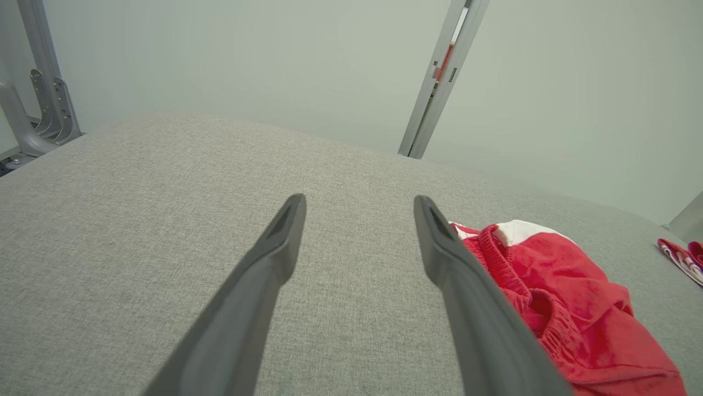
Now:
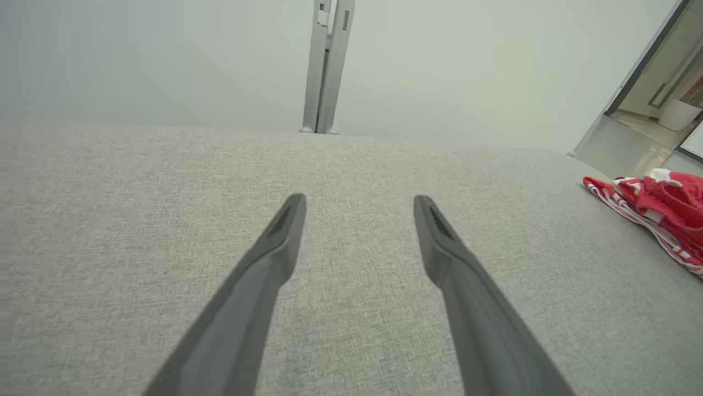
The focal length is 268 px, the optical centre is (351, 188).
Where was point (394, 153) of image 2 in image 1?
[481, 184]
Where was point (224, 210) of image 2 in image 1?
[370, 194]
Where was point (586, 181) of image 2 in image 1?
[661, 243]
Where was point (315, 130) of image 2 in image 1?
[406, 158]
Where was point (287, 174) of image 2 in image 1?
[404, 181]
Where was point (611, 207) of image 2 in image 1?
[682, 270]
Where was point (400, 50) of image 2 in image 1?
[495, 102]
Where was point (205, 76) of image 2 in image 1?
[334, 105]
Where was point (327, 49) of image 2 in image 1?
[432, 95]
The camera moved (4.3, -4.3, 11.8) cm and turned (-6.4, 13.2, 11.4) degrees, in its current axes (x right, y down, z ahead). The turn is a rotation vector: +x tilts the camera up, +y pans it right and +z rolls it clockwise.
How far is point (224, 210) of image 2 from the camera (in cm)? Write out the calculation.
In image 1: (370, 194)
Lens distortion: small
Corrected for the turn = (370, 194) rotated by (6.4, -13.2, -11.4) degrees = (306, 166)
Parallax in x = 306 - 224 = 82 px
Pixels from centre = 306 - 351 = -45 px
Depth = (focal length * move right - pixels from centre * move ahead) / parallax = (268 * 4.3 - (-45) * 11.8) / 82 = (1152.4 - (-531)) / 82 = 1683.4 / 82 = 20.5 cm
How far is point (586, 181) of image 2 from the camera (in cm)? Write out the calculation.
In image 1: (661, 243)
Lens distortion: too large to triangulate
Depth by eye: about 39.8 cm
